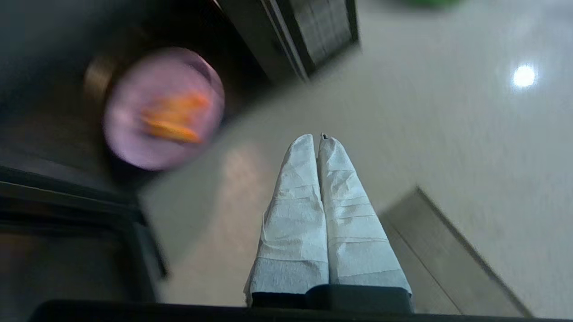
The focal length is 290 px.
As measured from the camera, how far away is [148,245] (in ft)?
1.473

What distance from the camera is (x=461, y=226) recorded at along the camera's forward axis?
35.8 centimetres

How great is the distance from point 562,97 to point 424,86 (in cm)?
15.8

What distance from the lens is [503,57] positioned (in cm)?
38.1

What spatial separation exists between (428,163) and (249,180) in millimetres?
248

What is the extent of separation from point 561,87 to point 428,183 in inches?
7.80

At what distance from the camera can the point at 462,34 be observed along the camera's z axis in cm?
40.0

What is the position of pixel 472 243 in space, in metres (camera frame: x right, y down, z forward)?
(0.225, 0.100, 0.350)

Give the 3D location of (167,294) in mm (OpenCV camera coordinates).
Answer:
(-173, 194, 423)

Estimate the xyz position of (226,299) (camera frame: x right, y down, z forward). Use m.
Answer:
(-0.083, 0.192, 0.402)

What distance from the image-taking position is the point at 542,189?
0.345 meters

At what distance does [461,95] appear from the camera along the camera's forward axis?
386 millimetres

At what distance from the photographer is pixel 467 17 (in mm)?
402

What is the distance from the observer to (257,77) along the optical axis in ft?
1.529

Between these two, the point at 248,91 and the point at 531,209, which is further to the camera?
the point at 248,91

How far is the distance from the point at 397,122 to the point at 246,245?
27.2 centimetres

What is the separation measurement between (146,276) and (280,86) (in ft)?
1.148

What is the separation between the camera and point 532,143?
35.4 centimetres

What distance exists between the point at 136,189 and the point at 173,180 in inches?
2.63

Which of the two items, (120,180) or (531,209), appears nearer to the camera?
(531,209)
